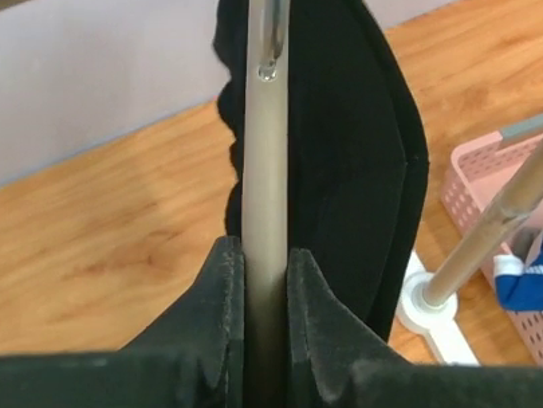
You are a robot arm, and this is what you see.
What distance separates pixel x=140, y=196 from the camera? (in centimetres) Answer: about 63.4 centimetres
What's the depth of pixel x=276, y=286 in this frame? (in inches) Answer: about 4.8 inches
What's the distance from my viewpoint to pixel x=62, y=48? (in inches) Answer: about 20.1 inches
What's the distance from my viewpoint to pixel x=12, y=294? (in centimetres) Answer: about 58.6 centimetres
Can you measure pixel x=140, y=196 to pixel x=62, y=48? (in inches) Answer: about 7.2 inches
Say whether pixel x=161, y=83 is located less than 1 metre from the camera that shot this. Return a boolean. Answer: true
